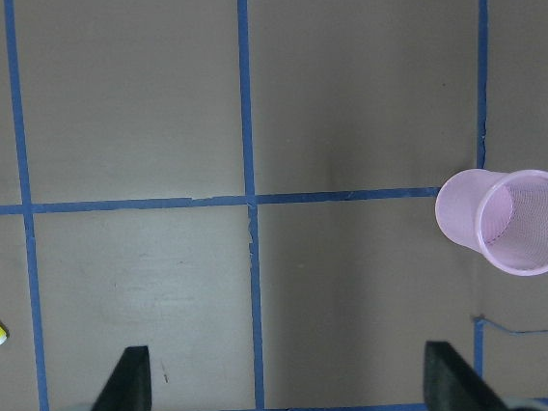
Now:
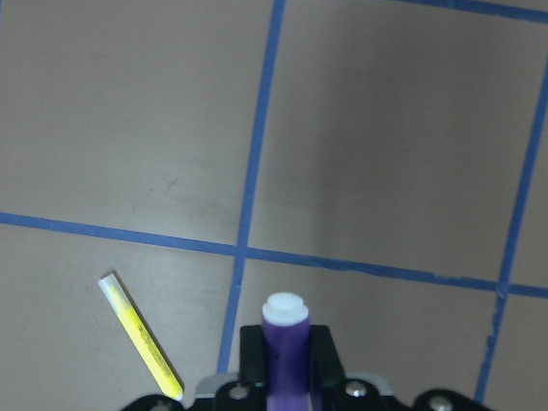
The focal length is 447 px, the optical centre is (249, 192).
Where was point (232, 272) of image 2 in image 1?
[24, 228]
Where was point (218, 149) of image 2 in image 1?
out of view
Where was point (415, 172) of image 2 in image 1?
[153, 115]
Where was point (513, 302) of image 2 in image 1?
[263, 211]
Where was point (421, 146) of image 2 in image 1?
[152, 93]
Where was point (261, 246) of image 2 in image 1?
[42, 200]
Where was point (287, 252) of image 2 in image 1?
[64, 203]
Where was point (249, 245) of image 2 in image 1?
[32, 202]
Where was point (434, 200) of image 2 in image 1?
[174, 136]
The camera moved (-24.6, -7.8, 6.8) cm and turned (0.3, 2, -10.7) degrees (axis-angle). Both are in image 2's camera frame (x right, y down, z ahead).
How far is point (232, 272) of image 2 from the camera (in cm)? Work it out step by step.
Same point in image 1: (24, 228)
Lens distortion: small
Corrected for the turn = (24, 228) rotated by (-0.3, -2, 10.7) degrees = (1, 186)
Parallax in x = 1 − 232 = -231 px
Pixels from centre = 1 − 249 = -248 px
Depth = (focal length × move right − pixels from centre × move ahead) / parallax = (447 × (-24.6) − (-248) × 6.8) / (-231) = (-10996.2 − (-1686.4)) / (-231) = -9309.8 / (-231) = 40.3 cm
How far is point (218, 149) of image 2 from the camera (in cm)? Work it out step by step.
Same point in image 1: out of view, so can't triangulate
Depth ≈ 39.3 cm
